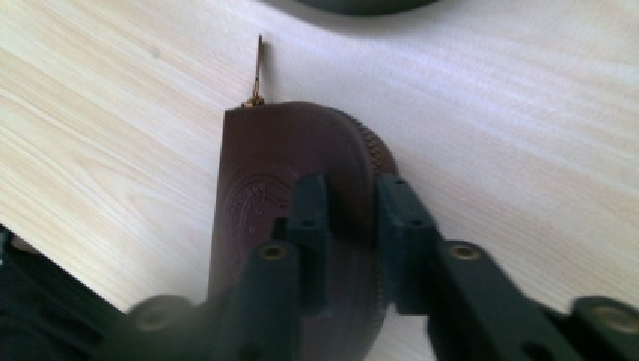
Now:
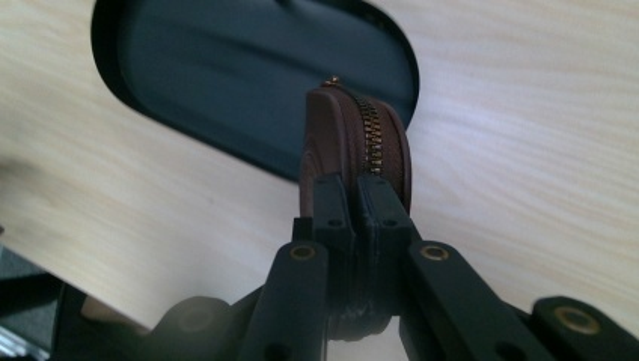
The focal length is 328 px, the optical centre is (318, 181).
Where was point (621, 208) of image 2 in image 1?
out of view
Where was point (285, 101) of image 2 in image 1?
out of view
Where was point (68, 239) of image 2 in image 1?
out of view
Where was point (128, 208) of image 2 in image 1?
[25, 63]
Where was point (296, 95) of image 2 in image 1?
out of view
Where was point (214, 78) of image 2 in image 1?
out of view
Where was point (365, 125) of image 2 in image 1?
moved
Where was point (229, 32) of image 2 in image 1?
out of view
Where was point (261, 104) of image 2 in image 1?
out of view
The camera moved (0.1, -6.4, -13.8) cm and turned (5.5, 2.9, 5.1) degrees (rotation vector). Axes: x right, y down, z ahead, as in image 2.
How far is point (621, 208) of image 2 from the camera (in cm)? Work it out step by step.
In image 1: out of view, so can't triangulate
Estimated depth ≈ 24.5 cm
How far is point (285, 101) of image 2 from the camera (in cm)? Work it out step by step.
In image 1: out of view, so can't triangulate
Estimated depth ≈ 28.9 cm
